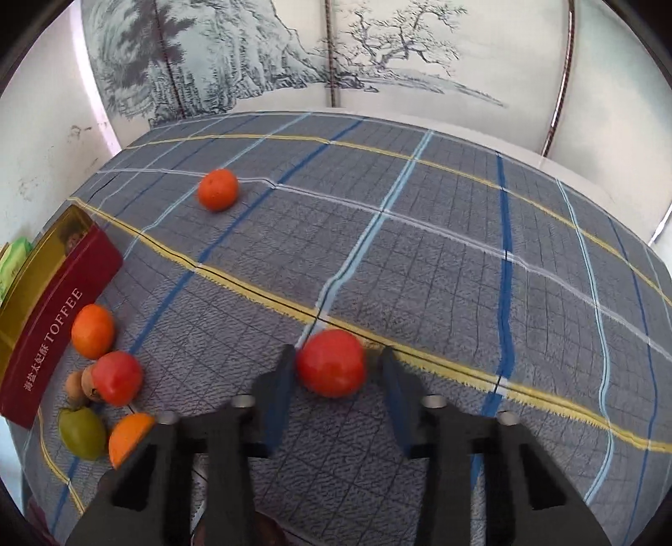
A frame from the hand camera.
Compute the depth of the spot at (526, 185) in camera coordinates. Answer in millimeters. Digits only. 233
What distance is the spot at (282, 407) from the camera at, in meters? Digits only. 0.080
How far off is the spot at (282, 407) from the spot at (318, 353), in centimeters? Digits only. 3.1
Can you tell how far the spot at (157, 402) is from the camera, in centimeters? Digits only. 11.3
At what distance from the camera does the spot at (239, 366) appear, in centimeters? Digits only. 12.9
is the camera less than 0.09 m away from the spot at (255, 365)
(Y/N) N
